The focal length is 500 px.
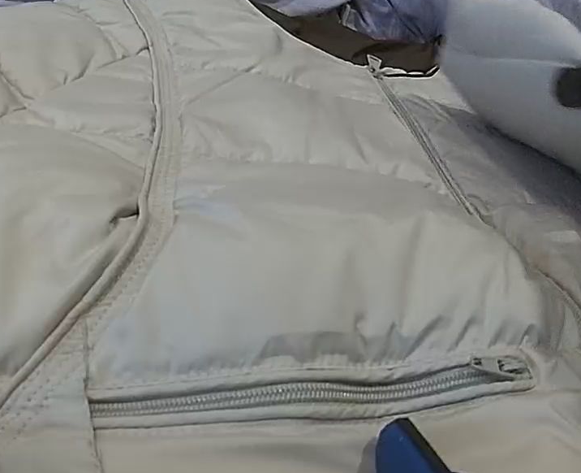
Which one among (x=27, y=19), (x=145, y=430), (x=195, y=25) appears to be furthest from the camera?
(x=195, y=25)

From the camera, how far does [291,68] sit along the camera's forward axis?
0.946 ft

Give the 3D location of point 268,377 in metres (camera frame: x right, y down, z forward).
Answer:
(-0.004, 0.031, 0.107)

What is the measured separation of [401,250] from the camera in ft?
0.462

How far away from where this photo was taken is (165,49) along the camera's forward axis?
0.890ft

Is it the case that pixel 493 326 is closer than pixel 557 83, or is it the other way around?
pixel 493 326

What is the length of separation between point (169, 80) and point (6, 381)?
183 millimetres

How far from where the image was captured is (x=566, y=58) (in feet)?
0.622

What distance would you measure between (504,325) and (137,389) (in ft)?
0.319

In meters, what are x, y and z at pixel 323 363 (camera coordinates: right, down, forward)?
(0.008, 0.028, 0.111)

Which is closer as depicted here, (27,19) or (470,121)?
(27,19)

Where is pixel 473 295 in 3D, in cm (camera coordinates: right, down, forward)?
(5.2, 1.5, 13.3)

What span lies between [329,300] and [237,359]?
2.7 cm

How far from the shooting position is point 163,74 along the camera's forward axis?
244 mm

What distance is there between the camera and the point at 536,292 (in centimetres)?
14.5

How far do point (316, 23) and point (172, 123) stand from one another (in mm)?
221

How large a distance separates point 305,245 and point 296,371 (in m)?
0.039

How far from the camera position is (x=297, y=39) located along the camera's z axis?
33.1cm

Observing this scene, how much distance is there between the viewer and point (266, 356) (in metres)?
0.109

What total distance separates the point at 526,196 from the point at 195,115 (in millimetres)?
173

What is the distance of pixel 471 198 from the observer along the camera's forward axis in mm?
234

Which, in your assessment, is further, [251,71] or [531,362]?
[251,71]

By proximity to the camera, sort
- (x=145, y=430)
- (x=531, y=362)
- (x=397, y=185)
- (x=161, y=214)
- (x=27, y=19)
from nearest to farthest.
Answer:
(x=145, y=430)
(x=531, y=362)
(x=161, y=214)
(x=397, y=185)
(x=27, y=19)
